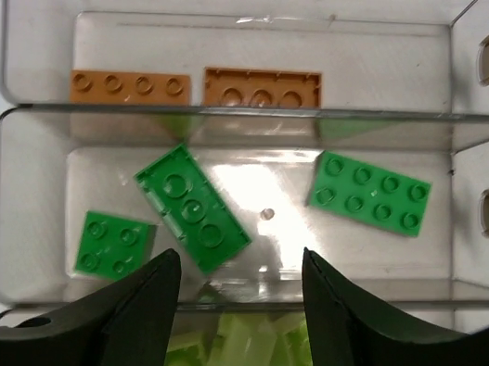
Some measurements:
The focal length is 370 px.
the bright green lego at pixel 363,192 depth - 0.198 m
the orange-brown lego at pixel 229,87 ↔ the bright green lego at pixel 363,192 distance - 0.092 m
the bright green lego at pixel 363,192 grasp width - 0.031 m
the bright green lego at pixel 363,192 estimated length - 0.062 m
